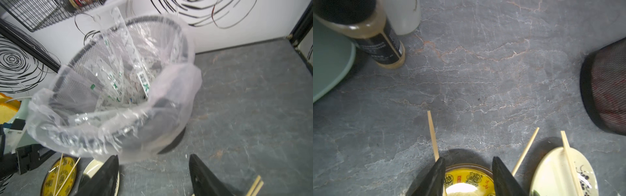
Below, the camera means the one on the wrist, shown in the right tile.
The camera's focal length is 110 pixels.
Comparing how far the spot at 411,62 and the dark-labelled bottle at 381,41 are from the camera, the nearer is the dark-labelled bottle at 381,41.
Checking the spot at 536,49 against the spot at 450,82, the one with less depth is the spot at 450,82.
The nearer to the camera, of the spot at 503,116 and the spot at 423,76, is the spot at 423,76.
